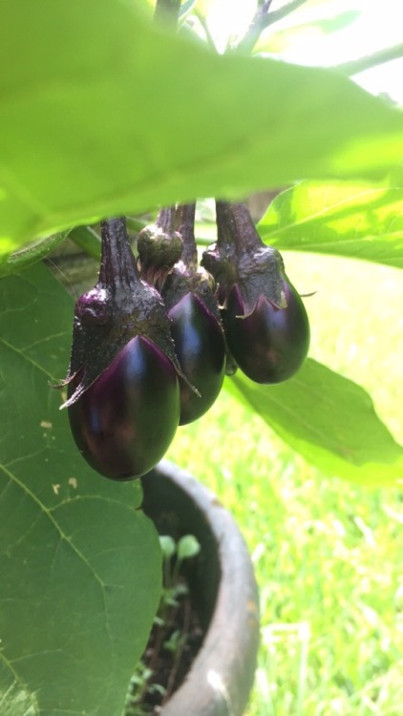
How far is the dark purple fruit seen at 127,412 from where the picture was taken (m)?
0.48
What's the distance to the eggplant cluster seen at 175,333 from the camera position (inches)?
21
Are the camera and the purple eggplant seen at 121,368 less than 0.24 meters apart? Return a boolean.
False
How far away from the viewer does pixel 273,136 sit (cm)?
29
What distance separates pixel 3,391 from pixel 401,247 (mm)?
232
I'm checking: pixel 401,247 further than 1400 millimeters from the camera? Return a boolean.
False
